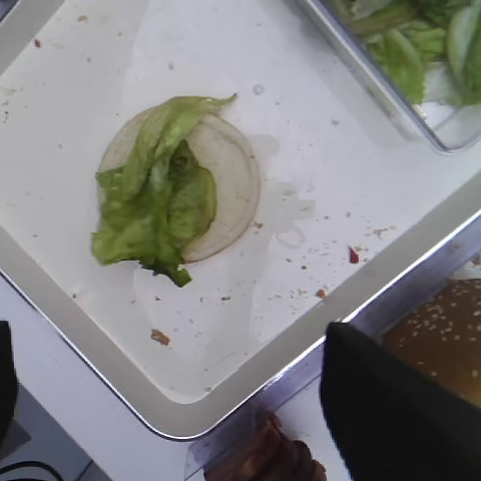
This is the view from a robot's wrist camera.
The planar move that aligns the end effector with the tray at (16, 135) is 9.4 centimetres to the left and 1.4 centimetres up.
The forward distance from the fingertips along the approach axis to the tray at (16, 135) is 20.7 centimetres.
